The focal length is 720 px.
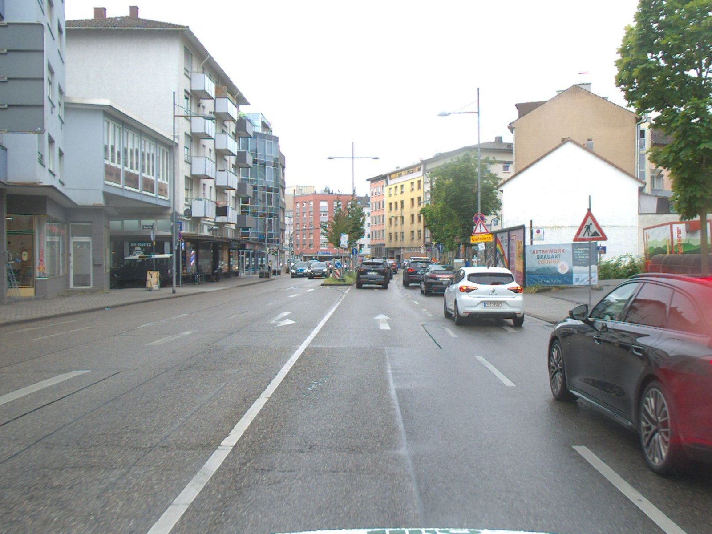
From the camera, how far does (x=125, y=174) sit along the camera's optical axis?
3920 cm

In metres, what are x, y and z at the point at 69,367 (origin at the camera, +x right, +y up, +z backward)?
(-4.26, -1.43, -10.87)

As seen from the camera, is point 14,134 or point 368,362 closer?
point 368,362

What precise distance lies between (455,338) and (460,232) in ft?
82.6

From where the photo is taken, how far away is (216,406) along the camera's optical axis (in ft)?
25.2

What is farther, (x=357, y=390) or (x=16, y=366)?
(x=16, y=366)

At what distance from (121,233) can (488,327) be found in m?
36.0

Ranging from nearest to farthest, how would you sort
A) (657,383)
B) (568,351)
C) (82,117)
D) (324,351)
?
(657,383), (568,351), (324,351), (82,117)

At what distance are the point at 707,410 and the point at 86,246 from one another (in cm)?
3517

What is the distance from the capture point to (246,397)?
816 centimetres

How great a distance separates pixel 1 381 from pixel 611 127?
5950 cm

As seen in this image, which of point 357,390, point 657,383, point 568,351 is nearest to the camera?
point 657,383

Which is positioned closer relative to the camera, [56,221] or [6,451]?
[6,451]

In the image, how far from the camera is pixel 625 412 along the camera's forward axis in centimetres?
613

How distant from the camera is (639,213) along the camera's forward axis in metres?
52.9

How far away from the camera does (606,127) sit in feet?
201

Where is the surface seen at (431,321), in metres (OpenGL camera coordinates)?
(2.03, -1.38, -19.06)

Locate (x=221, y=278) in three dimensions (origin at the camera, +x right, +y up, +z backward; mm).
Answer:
(-10595, -888, -57305)

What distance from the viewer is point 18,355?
1281 centimetres

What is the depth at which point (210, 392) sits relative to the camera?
843cm

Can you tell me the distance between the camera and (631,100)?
12.3 meters

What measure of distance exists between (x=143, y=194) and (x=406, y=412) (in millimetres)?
37381

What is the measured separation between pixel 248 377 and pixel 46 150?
2198cm
